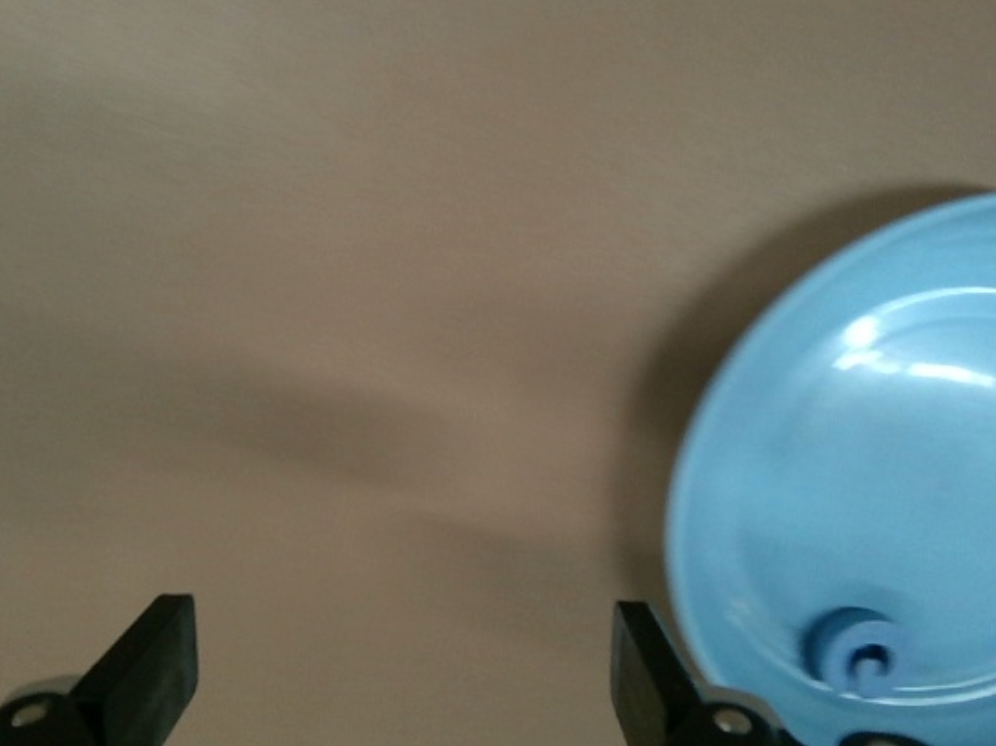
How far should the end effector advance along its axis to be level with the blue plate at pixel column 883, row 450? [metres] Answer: 0.074
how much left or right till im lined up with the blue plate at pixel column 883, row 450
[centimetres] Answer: right 15.5
